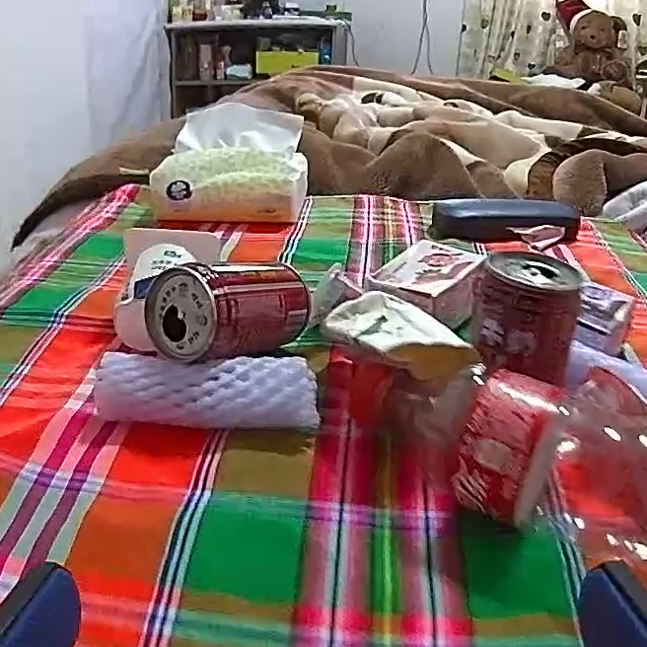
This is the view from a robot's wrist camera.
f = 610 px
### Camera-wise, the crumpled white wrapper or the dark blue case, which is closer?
crumpled white wrapper

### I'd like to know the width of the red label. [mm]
38

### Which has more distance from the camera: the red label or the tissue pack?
tissue pack

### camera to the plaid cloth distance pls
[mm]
197

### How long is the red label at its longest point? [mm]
56

